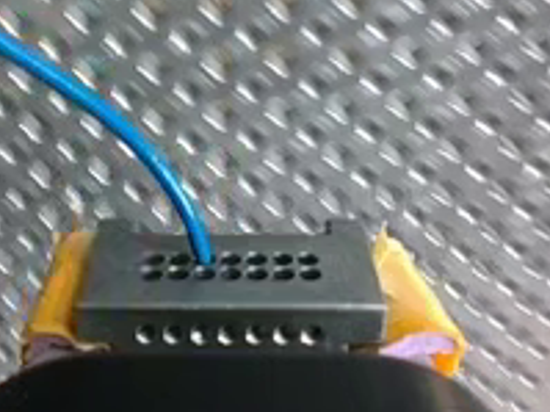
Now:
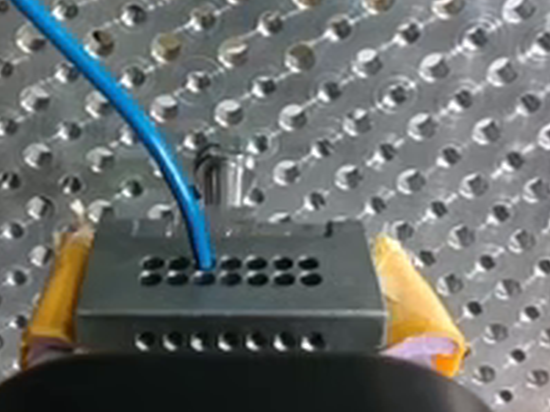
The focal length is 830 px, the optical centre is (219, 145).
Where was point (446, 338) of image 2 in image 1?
on the gripper
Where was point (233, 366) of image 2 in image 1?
on the gripper
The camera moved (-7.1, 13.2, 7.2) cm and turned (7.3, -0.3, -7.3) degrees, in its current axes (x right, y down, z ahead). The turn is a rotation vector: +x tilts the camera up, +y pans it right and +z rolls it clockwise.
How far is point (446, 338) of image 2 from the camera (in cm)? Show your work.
In image 1: it moves with the camera, so can't triangulate
Depth ≈ 12.3 cm
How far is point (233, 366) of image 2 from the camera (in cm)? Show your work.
In image 1: it moves with the camera, so can't triangulate
Depth ≈ 8.8 cm
